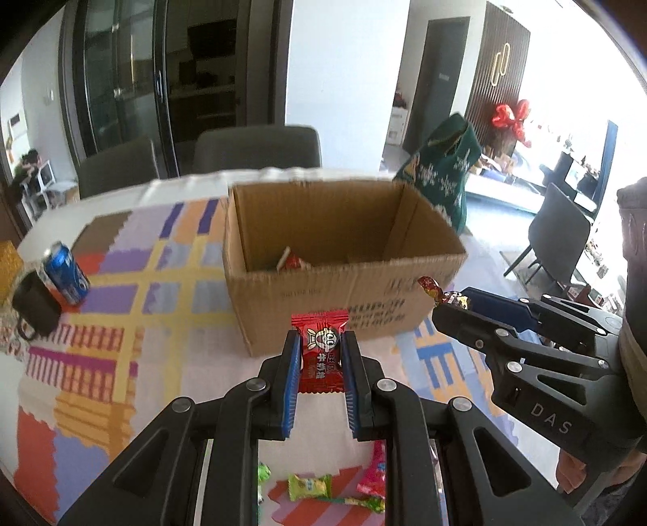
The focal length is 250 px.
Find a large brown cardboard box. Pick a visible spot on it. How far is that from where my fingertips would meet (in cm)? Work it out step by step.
Where the fingertips would meet: at (320, 339), depth ≈ 13.1 cm
Large brown cardboard box: at (369, 238), depth ≈ 36.8 cm
Ahead = object depth - fingertip depth = 36.8 - 13.1 = 23.7 cm
Right of the fingertips ≈ 7.4 cm
Down from the fingertips ≈ -9.0 cm
Straight-line distance = √(ahead² + right² + down²) = √(23.7² + 7.4² + (-9.0)²) = 26.4 cm
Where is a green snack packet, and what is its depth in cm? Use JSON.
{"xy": [299, 488], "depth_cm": 17.6}
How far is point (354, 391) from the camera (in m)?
0.08
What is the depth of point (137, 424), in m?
0.20
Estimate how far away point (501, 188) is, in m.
1.95
